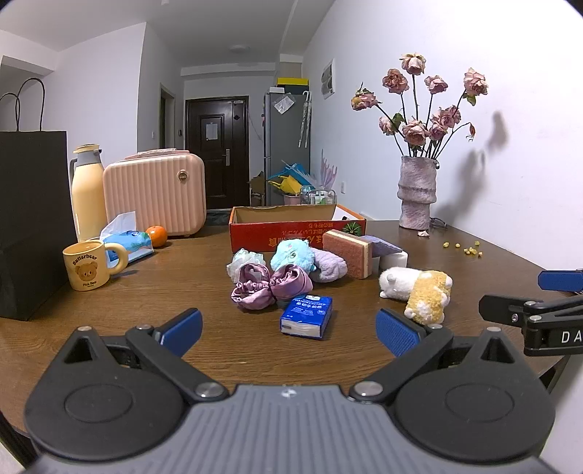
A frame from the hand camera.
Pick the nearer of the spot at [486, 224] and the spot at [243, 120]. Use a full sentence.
The nearer to the camera, of the spot at [486, 224] and the spot at [243, 120], is the spot at [486, 224].
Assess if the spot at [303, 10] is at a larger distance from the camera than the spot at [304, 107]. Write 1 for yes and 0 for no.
0
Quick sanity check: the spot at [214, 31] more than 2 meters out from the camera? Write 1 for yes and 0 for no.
1
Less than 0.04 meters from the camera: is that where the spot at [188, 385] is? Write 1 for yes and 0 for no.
0
